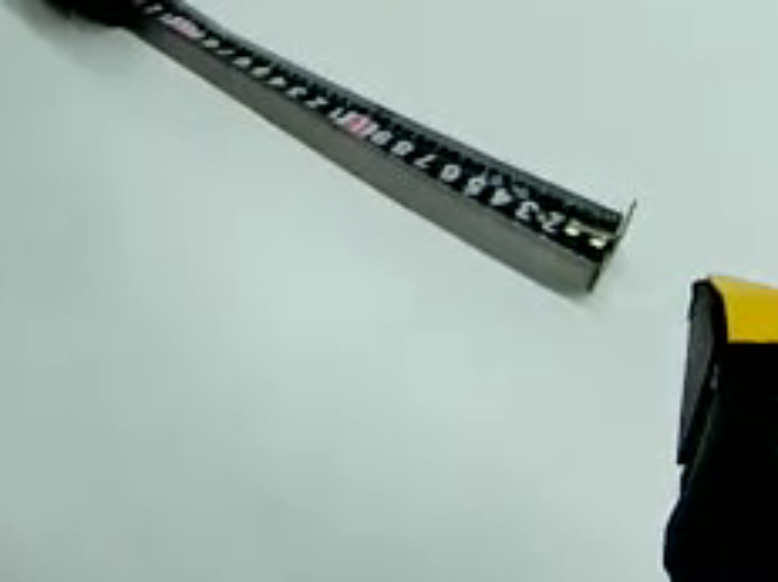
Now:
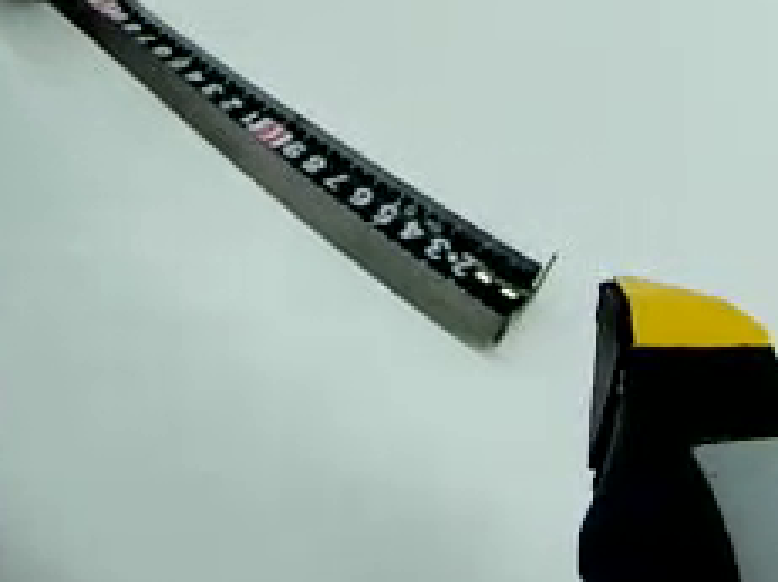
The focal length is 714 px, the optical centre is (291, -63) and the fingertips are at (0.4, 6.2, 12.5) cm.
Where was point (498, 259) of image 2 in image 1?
[583, 213]
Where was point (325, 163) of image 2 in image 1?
[412, 146]
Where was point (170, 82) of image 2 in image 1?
[250, 88]
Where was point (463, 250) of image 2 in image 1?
[550, 209]
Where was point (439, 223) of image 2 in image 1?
[526, 188]
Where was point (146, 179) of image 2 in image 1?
[236, 176]
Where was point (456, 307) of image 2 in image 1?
[546, 260]
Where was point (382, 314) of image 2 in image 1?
[477, 275]
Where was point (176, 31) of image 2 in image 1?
[253, 44]
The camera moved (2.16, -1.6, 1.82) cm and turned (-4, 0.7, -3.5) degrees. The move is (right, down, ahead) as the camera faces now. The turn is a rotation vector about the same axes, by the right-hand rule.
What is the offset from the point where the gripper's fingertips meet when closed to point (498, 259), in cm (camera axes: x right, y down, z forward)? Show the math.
Match in image 1: (583, 213)
Lens distortion: large, but it mostly cancels out here
With the camera's turn undone = (583, 213) rotated by (4, -0.7, 3.5) degrees = (550, 172)
Shift in y = 172 − 259 = -87 px
Pixels from centre = 172 − (-63) = 235 px
Depth = (focal length × move down − pixels from centre × move ahead) / shift = (714 × (-1.6) − 235 × 1.82) / (-87) = (-1142.4 − 427.7) / (-87) = -1570.1 / (-87) = 18.0 cm
Right of the camera ≈ 5.8 cm
Down from the camera ≈ 9.0 cm
Offset = (right, down, depth) − fingertips = (5.8, 9.0, 18.0) − (0.4, 6.2, 12.5) = (5.4, 2.8, 5.5) cm
Would closing now pinch that exact spot? no
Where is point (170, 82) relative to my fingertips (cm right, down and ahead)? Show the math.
Match in image 1: (250, 88)
Lens distortion: small
With the camera's turn undone = (250, 88) rotated by (4, -0.7, 3.5) degrees = (234, 34)
Shift in x = 234 − 170 = 64 px
Pixels from centre = 234 − 291 = -57 px
Depth = (focal length × move right − pixels from centre × move ahead) / shift = (714 × 2.16 − (-57) × 1.82) / 64 = (1542.24 − (-103.74)) / 64 = 1645.98 / 64 = 25.7 cm
Right of the camera ≈ -4.5 cm
Down from the camera ≈ 5.3 cm
Offset = (right, down, depth) − fingertips = (-4.5, 5.3, 25.7) − (0.4, 6.2, 12.5) = (-4.9, -0.9, 13.2) cm
Would closing now pinch that exact spot? no
